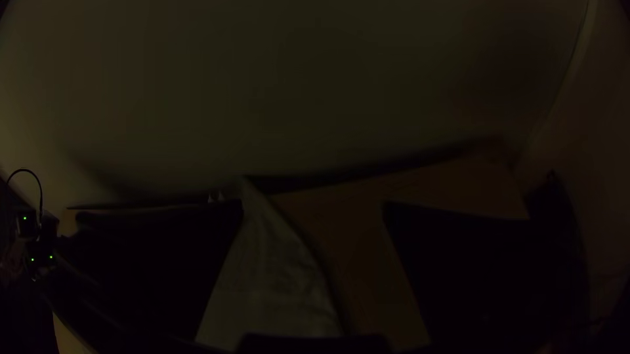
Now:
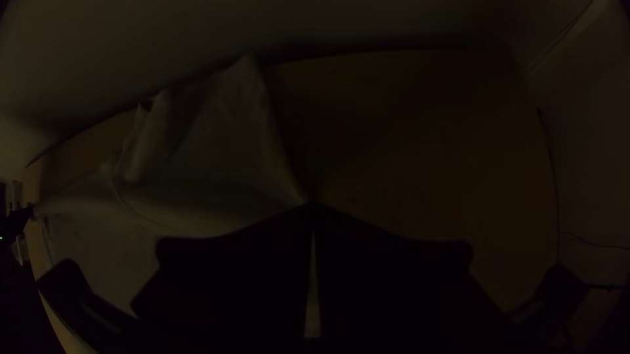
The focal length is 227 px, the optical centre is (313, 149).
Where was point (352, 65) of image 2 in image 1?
[364, 188]
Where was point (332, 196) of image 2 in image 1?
[348, 277]
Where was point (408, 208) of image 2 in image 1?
[401, 284]
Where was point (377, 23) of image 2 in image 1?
[384, 151]
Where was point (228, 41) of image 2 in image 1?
[278, 168]
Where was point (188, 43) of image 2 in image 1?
[248, 166]
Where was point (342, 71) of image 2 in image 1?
[357, 193]
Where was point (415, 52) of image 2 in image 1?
[412, 171]
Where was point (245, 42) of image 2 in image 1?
[289, 169]
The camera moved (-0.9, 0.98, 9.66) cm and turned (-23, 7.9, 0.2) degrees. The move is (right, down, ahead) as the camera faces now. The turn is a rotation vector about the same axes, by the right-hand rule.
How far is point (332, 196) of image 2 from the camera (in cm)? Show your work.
Match in image 1: (348, 277)
Lens distortion: too large to triangulate
Depth by eye ~ 16.8 cm
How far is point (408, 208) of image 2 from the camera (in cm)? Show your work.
Match in image 1: (401, 284)
Lens distortion: too large to triangulate
Depth by eye ~ 16.3 cm
